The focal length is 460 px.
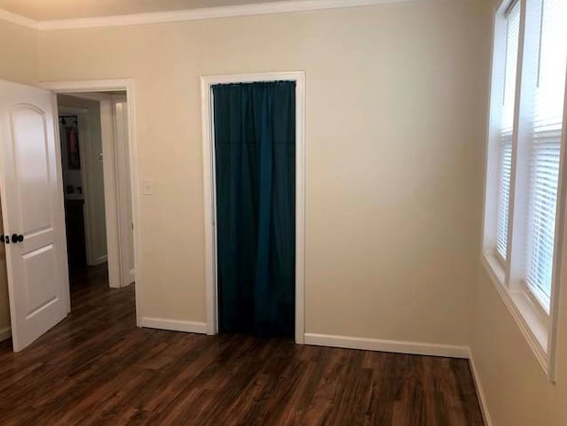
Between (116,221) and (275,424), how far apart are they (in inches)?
131

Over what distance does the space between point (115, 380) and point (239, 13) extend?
281 centimetres

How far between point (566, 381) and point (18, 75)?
4235 millimetres

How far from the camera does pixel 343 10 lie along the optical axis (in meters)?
3.37

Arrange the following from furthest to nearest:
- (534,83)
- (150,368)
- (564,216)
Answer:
(150,368) → (534,83) → (564,216)

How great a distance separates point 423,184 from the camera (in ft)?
11.1

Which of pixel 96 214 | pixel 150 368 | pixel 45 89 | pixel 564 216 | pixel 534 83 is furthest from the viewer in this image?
pixel 96 214

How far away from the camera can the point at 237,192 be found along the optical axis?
12.3 ft

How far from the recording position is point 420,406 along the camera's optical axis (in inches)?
111

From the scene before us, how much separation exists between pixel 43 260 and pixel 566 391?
383cm

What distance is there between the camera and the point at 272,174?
12.0 ft

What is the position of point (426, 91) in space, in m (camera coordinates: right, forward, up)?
(1.01, 3.29, 0.86)

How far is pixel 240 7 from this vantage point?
3.52 m

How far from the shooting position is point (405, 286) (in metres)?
3.50

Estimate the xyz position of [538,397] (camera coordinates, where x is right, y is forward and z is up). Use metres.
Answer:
(0.90, 1.63, -0.65)

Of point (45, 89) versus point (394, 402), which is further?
point (45, 89)

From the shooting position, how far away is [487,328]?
2.76 meters

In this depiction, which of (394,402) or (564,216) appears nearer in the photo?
(564,216)

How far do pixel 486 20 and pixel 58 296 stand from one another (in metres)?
4.09

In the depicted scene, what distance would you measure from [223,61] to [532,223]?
8.40 feet

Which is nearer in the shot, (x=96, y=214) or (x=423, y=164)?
(x=423, y=164)

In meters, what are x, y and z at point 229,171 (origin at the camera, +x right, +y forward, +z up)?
(-0.43, 3.74, 0.34)

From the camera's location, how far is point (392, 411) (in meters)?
2.76
